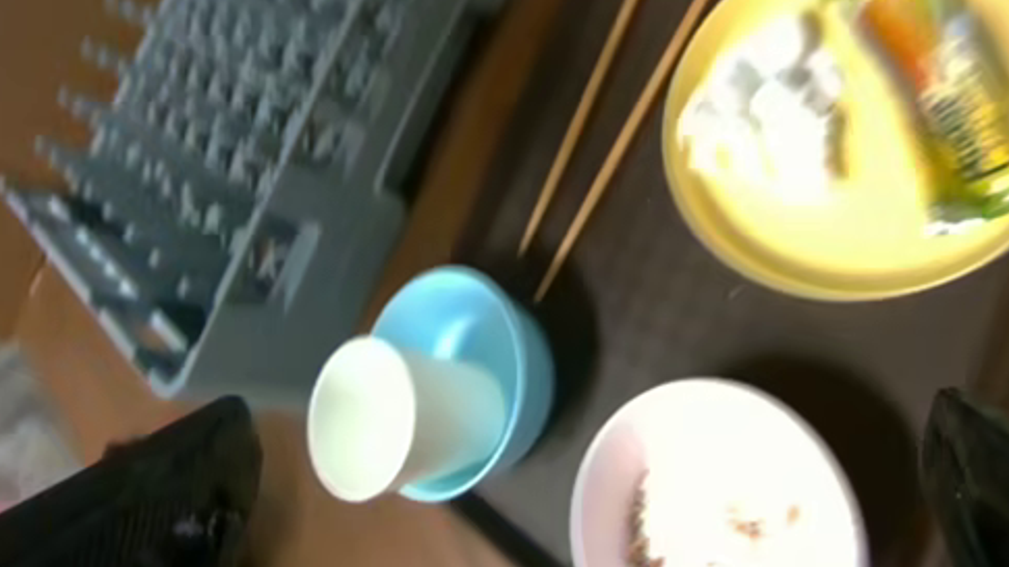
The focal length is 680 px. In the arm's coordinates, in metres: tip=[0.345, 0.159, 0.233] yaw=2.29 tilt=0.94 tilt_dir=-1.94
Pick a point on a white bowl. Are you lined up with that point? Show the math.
White bowl: at (711, 424)
Going straight down, the gripper lands at: (881, 465)
Offset right in the image ≈ -0.066 m
Offset up in the image ≈ 0.018 m
Image right, in the arm's axes = (cos(yaw), sin(yaw)) = (cos(2.29), sin(2.29)) = (-0.659, 0.752)
Image up, in the arm's axes = (-sin(yaw), cos(yaw)) = (-0.752, -0.659)
Move = offset right × image right + offset up × image up = -0.066 × (-0.659, 0.752) + 0.018 × (-0.752, -0.659) = (0.030, -0.061) m
Goal = tip + move = (0.345, 0.159) + (0.030, -0.061) = (0.375, 0.098) m
Length of the move = √(0.030² + (-0.061)²) = 0.068 m
Lined up (within 0.02 m)? 0.068 ≥ 0.02, so no
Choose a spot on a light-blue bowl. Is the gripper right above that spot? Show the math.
Light-blue bowl: at (451, 316)
Going straight down, the gripper lands at: (881, 465)
Offset right in the image ≈ -0.217 m
Offset up in the image ≈ 0.081 m
Image right, in the arm's axes = (cos(yaw), sin(yaw)) = (cos(2.29), sin(2.29)) = (-0.659, 0.752)
Image up, in the arm's axes = (-sin(yaw), cos(yaw)) = (-0.752, -0.659)
Move = offset right × image right + offset up × image up = -0.217 × (-0.659, 0.752) + 0.081 × (-0.752, -0.659) = (0.082, -0.217) m
Goal = tip + move = (0.345, 0.159) + (0.082, -0.217) = (0.427, -0.058) m
Length of the move = √(0.082² + (-0.217)²) = 0.232 m
Lined up (within 0.02 m)? 0.232 ≥ 0.02, so no
